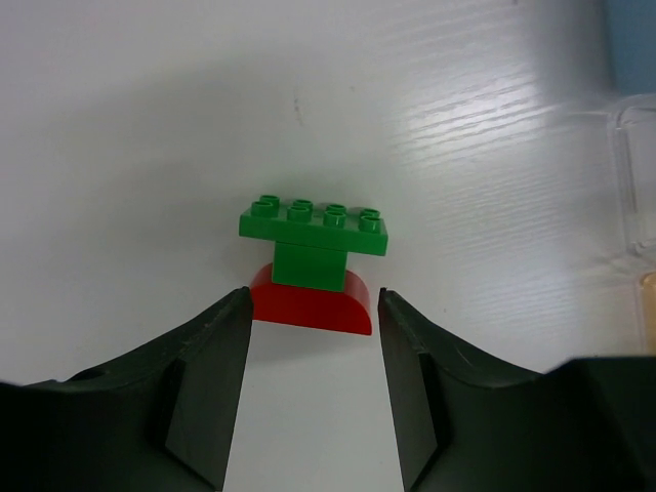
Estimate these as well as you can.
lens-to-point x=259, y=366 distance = 22.8 centimetres
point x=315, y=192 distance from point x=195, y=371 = 12.2 centimetres
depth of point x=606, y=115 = 17.8 centimetres
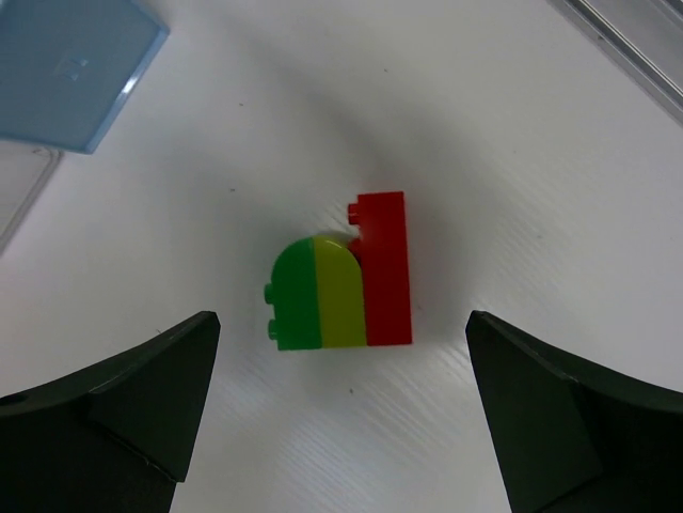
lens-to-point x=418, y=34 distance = 19.1 centimetres
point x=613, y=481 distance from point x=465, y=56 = 17.8 centimetres
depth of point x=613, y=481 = 7.0 centimetres
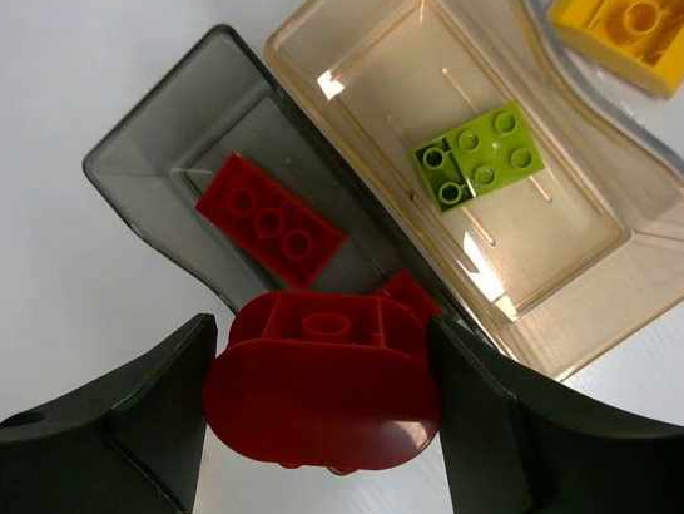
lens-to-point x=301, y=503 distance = 26.6 centimetres
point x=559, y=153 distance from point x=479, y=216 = 4.5 centimetres
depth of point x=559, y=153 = 22.5 centimetres
